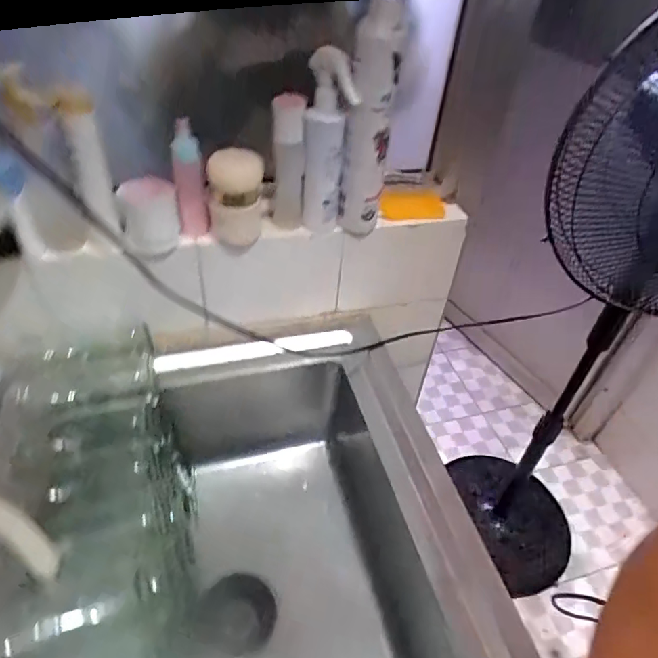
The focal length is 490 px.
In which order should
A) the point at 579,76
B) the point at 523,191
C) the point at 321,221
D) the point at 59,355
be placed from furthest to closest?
the point at 523,191 → the point at 321,221 → the point at 59,355 → the point at 579,76

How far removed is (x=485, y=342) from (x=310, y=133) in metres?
1.36

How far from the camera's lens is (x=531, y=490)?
1421 millimetres

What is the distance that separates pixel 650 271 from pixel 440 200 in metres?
0.32

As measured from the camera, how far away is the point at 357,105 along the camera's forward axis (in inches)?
24.25

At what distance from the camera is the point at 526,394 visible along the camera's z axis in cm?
176.9

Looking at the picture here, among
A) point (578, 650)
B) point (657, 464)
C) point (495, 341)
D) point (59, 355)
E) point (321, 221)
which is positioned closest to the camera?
point (59, 355)

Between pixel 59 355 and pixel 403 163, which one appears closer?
pixel 59 355

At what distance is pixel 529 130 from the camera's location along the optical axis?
657 mm

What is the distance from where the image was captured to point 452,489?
603mm

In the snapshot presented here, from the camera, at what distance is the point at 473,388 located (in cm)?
179.9

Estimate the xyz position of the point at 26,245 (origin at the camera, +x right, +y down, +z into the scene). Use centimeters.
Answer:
(-36.0, -9.9, 58.6)

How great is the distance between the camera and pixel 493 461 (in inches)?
58.35

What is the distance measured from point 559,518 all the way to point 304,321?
1.09 m

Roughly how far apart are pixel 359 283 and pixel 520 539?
99.4cm

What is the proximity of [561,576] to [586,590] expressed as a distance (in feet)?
0.21

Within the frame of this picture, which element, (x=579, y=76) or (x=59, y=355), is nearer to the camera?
(x=579, y=76)

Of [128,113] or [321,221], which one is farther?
[321,221]

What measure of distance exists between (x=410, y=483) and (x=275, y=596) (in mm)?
268

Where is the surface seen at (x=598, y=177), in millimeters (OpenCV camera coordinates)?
(295, -165, 539)

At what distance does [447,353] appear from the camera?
188.6cm

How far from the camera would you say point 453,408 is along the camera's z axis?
1680 millimetres

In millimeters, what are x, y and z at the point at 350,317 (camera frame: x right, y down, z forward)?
(35, -18, 805)
